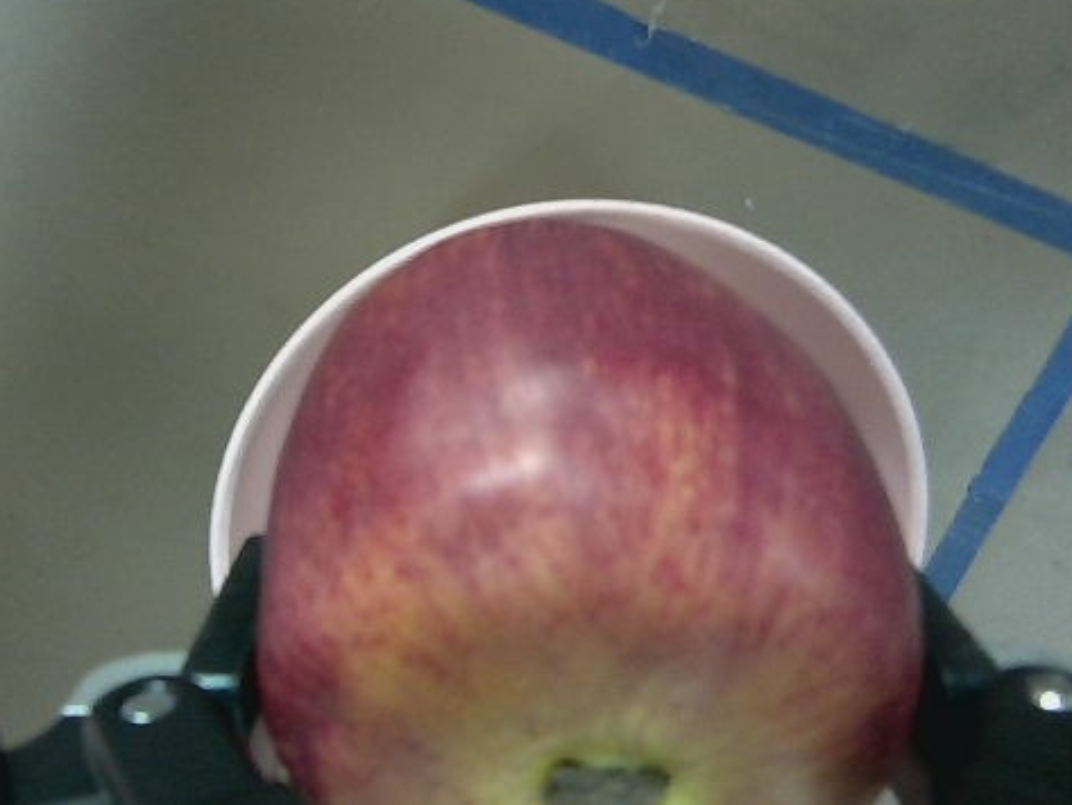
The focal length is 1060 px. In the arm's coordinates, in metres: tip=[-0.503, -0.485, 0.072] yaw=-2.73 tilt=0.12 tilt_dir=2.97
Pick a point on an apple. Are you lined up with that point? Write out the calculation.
Apple: at (590, 606)
Where the gripper would land: (561, 582)
Offset right in the picture ~ -0.004 m
Offset up in the picture ~ 0.023 m (as if seen from straight overhead; perspective puts the point's pixel below the landing spot)
Picture right, in the arm's axes = (cos(yaw), sin(yaw)) = (cos(-2.73), sin(-2.73)) = (-0.916, -0.400)
Picture up, in the arm's axes = (-sin(yaw), cos(yaw)) = (0.400, -0.916)
Move = offset right * picture right + offset up * picture up = -0.004 * (-0.916, -0.400) + 0.023 * (0.400, -0.916) = (0.013, -0.019) m
New position = tip + move = (-0.503, -0.485) + (0.013, -0.019) = (-0.490, -0.504) m
Length of the move = sqrt(0.013**2 + (-0.019)**2) = 0.023 m
Lined up (within 0.02 m)? 0.023 >= 0.02, so no
